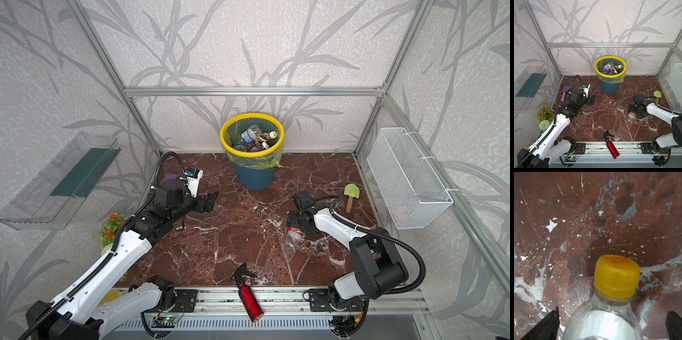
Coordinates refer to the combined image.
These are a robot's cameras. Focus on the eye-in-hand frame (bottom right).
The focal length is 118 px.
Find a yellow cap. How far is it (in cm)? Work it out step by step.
Pixel: (616, 277)
Edge pixels: (594, 273), (638, 281)
Size in the image = √((638 - 594)² + (281 - 273)²) = 45 px
Actual size ≈ 2.8 cm
Distance = focal length × actual size / size in the image = 118 × 2.8 / 45 = 7.3 cm
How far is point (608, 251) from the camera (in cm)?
11.3
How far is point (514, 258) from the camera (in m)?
0.132
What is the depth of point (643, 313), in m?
0.118
